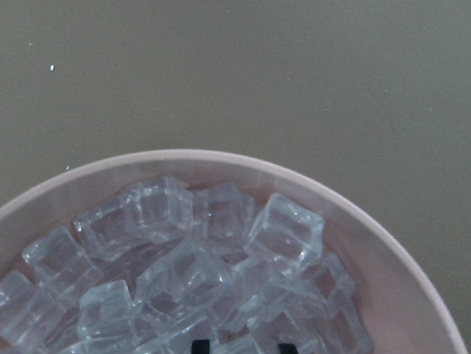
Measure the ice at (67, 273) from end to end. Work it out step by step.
Real span ≈ 3.3 cm
Edge pixels: (38, 239), (83, 293)
Apparent span = √((83 − 38)² + (293 − 239)²) = 70 px
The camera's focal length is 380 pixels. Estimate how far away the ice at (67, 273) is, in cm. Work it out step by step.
Distance from the camera = focal length × real span ÷ apparent span = 380 × 3.3 ÷ 70 = 17.9 cm
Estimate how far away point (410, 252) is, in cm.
22.4
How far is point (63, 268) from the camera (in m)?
0.176
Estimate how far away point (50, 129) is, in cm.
22.2
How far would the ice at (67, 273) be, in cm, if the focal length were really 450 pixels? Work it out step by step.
Distance from the camera = focal length × real span ÷ apparent span = 450 × 3.3 ÷ 70 = 21.2 cm
